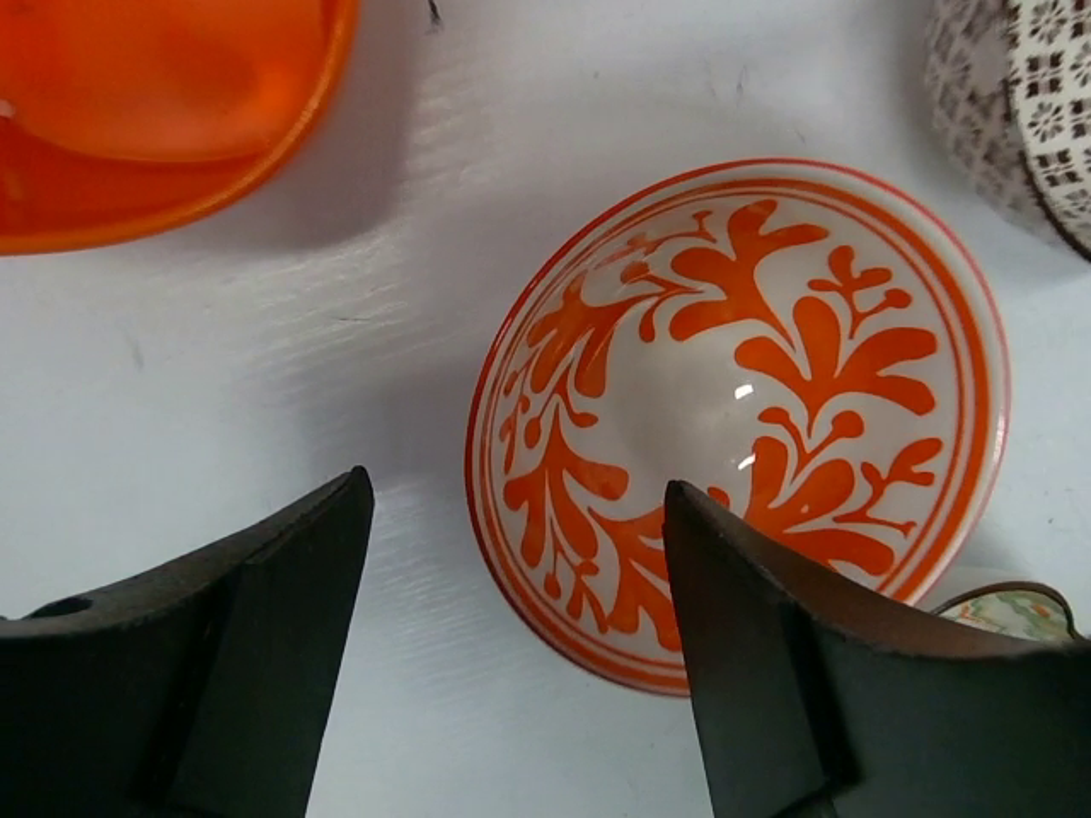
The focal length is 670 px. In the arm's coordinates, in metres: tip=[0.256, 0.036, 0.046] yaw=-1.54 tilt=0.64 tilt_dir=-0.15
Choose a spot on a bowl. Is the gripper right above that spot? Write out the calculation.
Bowl: at (771, 333)
Going straight down, the gripper lands at: (516, 492)
Error right in the image ≈ 0.067 m
Error up in the image ≈ 0.033 m
Image right, in the arm's axes = (cos(yaw), sin(yaw)) = (cos(-1.54), sin(-1.54)) = (0.031, -1.000)
Image up, in the arm's axes = (-sin(yaw), cos(yaw)) = (1.000, 0.031)
Move = error right * image right + error up * image up = 0.067 * (0.031, -1.000) + 0.033 * (1.000, 0.031) = (0.035, -0.066) m
New position = tip + move = (0.256, 0.036) + (0.035, -0.066) = (0.291, -0.030) m
Distance to move = sqrt(0.035^2 + (-0.066)^2) = 0.075 m
Lined up (within 0.02 m)? 0.075 >= 0.02, so no
